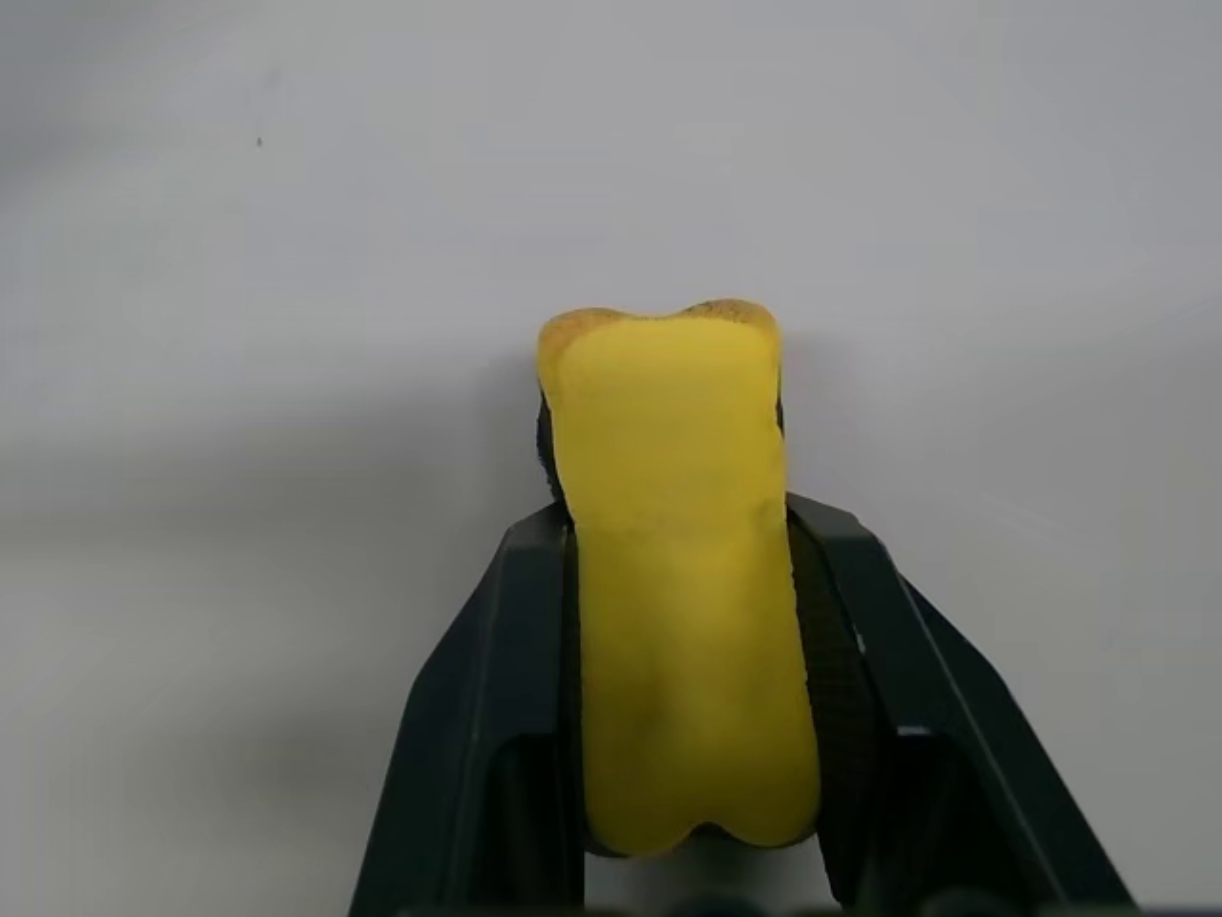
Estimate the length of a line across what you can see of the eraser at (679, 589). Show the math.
Real size ≈ 5.7 cm
Endpoints: (655, 317), (701, 823)
Size in the image = √((701 - 655)² + (823 - 317)²) = 508 px
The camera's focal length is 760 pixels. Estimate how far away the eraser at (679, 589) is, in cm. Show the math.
Distance from the camera = focal length × real size / size in the image = 760 × 5.7 / 508 = 8.5 cm
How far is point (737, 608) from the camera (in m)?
0.081
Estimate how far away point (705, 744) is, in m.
0.076
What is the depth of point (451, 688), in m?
0.066
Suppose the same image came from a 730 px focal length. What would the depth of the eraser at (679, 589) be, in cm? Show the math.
Distance from the camera = focal length × real size / size in the image = 730 × 5.7 / 508 = 8.2 cm
